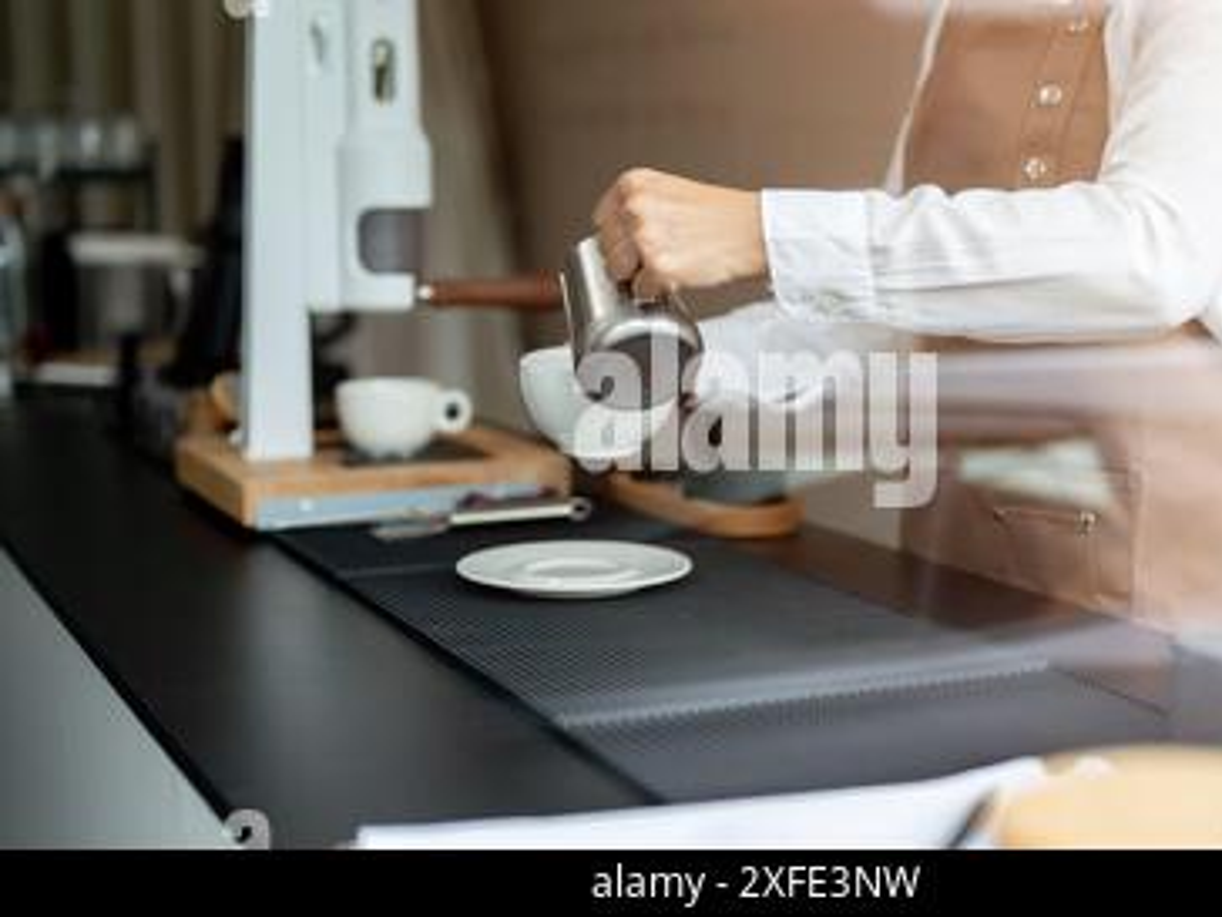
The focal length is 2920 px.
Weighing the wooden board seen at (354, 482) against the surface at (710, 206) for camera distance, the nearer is the surface at (710, 206).
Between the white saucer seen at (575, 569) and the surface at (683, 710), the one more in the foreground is the surface at (683, 710).
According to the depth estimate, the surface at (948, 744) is 1.5 m from the camera.
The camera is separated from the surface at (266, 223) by 2.3 m.
